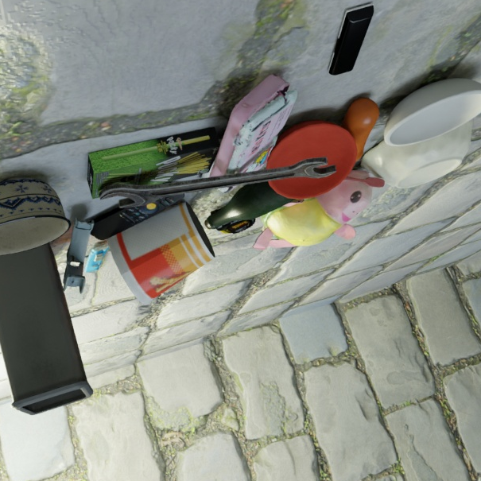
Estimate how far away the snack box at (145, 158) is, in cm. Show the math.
Endpoints: (87, 176), (218, 147)
True span ≈ 15.7 cm
Span in the image = √((218 - 87)² + (176 - 147)²) = 134 px
Focal length ≈ 730 px
Depth = focal length × true span / span in the image = 730 × 15.7 / 134 = 85.5 cm
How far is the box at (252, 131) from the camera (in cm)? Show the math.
Endpoints: (274, 74), (225, 174)
True span ≈ 12.7 cm
Span in the image = √((274 - 225)² + (174 - 74)²) = 111 px
Depth = focal length × true span / span in the image = 730 × 12.7 / 111 = 83.5 cm
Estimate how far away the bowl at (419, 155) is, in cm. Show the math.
Endpoints: (362, 166), (470, 141)
True span ≈ 17.9 cm
Span in the image = √((470 - 362)² + (166 - 141)²) = 111 px
Depth = focal length × true span / span in the image = 730 × 17.9 / 111 = 117.7 cm
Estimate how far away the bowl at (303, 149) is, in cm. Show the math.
Endpoints: (267, 159), (356, 159)
True span ≈ 11.6 cm
Span in the image = 356 - 267 = 89 px
Depth = focal length × true span / span in the image = 730 × 11.6 / 89 = 95.1 cm
